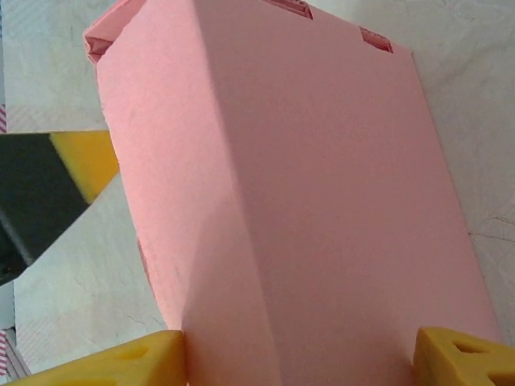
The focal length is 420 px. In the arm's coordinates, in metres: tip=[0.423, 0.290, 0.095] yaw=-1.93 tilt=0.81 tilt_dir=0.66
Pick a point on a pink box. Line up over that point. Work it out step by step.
Pink box: pixel (300, 224)
Where the gripper would land: (300, 353)
Gap right in the picture ≈ 0.004 m
Gap up in the picture ≈ 0.029 m
Picture right, in the arm's axes = (cos(yaw), sin(yaw)) = (cos(-1.93), sin(-1.93)) = (-0.352, -0.936)
Picture up, in the arm's axes = (-sin(yaw), cos(yaw)) = (0.936, -0.352)
Move = gap right × picture right + gap up × picture up = 0.004 × (-0.352, -0.936) + 0.029 × (0.936, -0.352) = (0.026, -0.014) m
New position = tip + move = (0.423, 0.290) + (0.026, -0.014) = (0.449, 0.276) m
Length of the move = √(0.026² + (-0.014)²) = 0.030 m
Lined up to begin with (within 0.02 m)? 0.030 ≥ 0.02, so no
